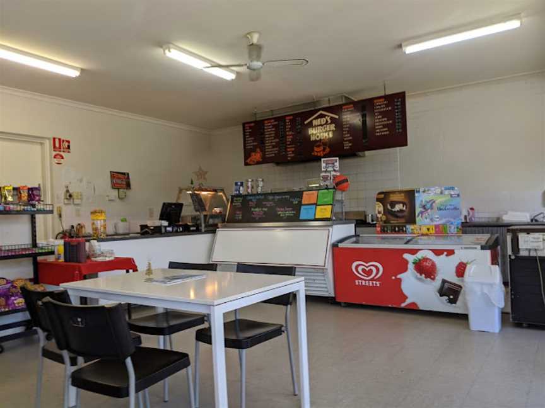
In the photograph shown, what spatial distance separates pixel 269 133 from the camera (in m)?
7.03

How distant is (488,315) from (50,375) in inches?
147

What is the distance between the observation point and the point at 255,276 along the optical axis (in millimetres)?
2746

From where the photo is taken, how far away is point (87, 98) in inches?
247

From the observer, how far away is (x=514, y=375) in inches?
116

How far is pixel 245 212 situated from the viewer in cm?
600

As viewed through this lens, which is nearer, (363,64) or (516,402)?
(516,402)

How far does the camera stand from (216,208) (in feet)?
22.0

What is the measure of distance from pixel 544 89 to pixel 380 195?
2.84 metres

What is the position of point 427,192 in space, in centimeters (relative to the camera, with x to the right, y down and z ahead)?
(179, -13, 499)

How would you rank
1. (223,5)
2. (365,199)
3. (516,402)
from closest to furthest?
(516,402) < (223,5) < (365,199)

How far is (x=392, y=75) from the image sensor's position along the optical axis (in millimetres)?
5758

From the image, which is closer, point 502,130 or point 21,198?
point 21,198

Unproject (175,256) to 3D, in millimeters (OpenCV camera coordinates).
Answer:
(-1260, 681, 5578)

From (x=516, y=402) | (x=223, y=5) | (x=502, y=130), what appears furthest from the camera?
(x=502, y=130)

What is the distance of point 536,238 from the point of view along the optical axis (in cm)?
391

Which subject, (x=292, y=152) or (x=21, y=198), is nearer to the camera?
(x=21, y=198)

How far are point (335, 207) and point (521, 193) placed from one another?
268 centimetres

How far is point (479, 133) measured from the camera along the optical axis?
6.32 m

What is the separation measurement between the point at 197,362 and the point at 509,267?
3.03 metres

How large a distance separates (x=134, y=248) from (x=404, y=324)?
3107 mm

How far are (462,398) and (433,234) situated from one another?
254 cm

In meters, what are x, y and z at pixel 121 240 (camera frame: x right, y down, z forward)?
(-1.71, 0.41, 4.88)
